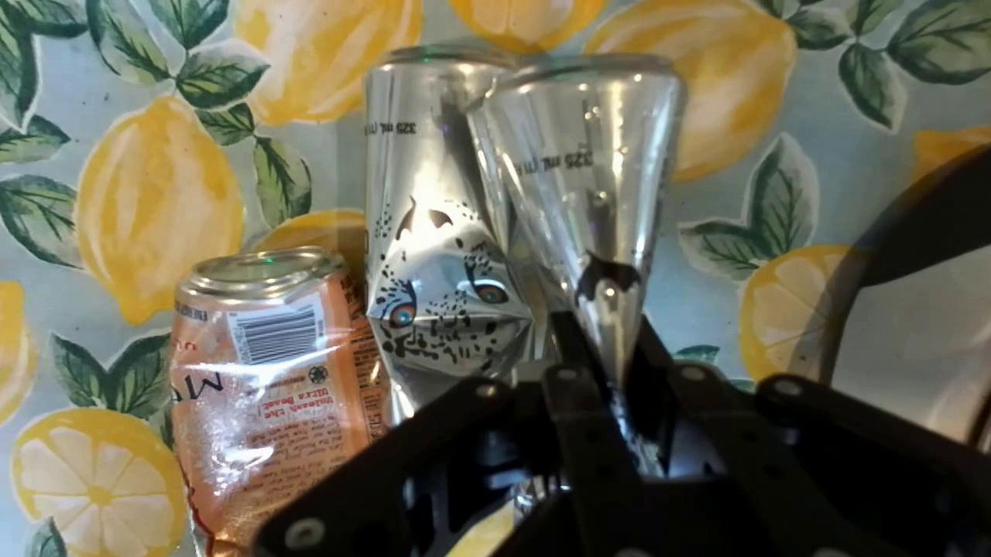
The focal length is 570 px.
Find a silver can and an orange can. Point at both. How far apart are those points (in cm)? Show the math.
Silver can: pixel (449, 314), depth ≈ 19.4 cm
Orange can: pixel (290, 319), depth ≈ 19.7 cm
Gap across the image ≈ 5.5 cm
Depth gap = 19.7 - 19.4 = 0.3 cm
Total distance = √(gap across the image² + depth gap²) = √(5.5² + 0.3²) = 5.5 cm
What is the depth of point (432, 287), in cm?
19.4
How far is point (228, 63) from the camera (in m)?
0.225
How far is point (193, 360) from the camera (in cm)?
19.7
